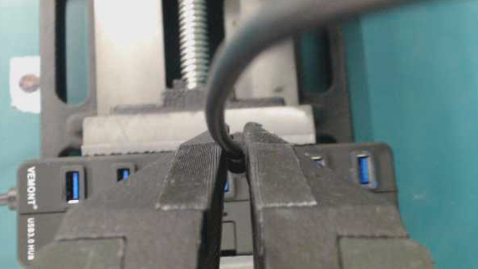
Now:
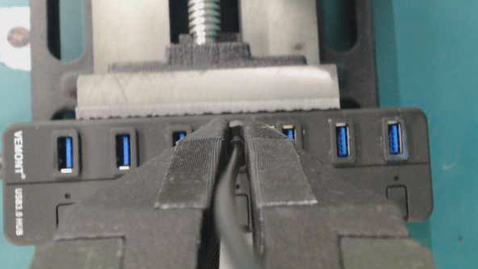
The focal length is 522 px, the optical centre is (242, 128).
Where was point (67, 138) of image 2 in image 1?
[74, 173]
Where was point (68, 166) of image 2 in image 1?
[75, 198]
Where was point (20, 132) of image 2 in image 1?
[33, 168]
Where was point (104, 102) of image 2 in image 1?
[107, 140]
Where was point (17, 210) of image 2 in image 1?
[29, 238]
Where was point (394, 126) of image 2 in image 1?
[363, 159]
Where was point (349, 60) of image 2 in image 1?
[325, 100]
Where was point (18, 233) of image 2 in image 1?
[29, 258]
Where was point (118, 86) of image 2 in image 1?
[119, 126]
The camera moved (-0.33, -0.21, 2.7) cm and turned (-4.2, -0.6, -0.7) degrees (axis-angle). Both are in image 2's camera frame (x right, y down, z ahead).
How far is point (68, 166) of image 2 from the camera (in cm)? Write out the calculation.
Same point in image 1: (75, 198)
Lens distortion: small
Corrected for the turn = (75, 198) rotated by (4.2, 0.6, 0.7) degrees = (82, 157)
Disparity in x = 82 - 68 = 14 px
Pixels from centre = 82 - 242 = -160 px
Depth = (focal length × move right - pixels from centre × move ahead) / disparity = (522 × (-0.33) - (-160) × 2.7) / 14 = (-172.26 - (-432)) / 14 = 259.74 / 14 = 18.6 cm
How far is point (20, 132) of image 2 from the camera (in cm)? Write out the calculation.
Same point in image 1: (33, 168)
Lens distortion: small
Corrected for the turn = (33, 168) rotated by (4.2, 0.6, 0.7) degrees = (40, 127)
Disparity in x = 40 - 20 = 20 px
Pixels from centre = 40 - 242 = -202 px
Depth = (focal length × move right - pixels from centre × move ahead) / disparity = (522 × (-0.33) - (-202) × 2.7) / 20 = (-172.26 - (-545.4)) / 20 = 373.14 / 20 = 18.7 cm
